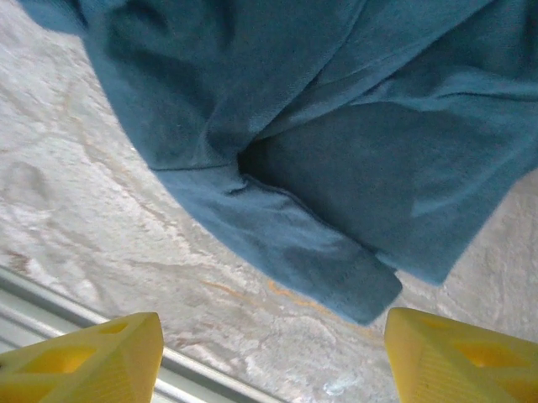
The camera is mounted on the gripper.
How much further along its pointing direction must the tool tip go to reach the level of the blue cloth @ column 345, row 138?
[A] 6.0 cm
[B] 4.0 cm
[A]
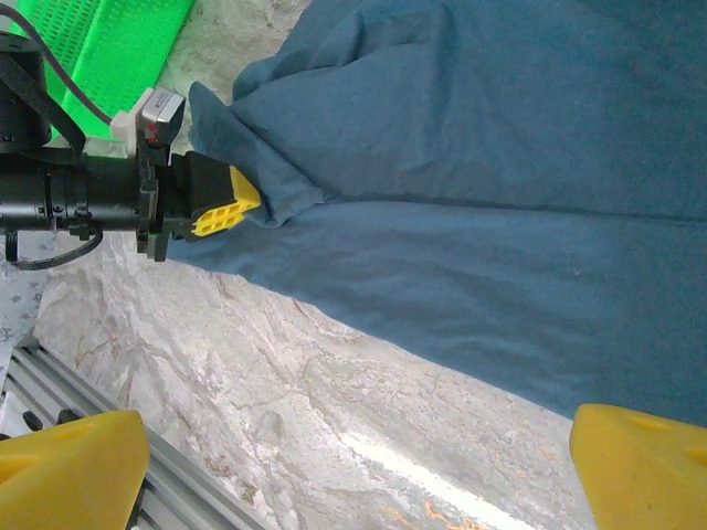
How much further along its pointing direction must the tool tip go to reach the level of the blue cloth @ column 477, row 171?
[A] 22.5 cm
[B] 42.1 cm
[A]
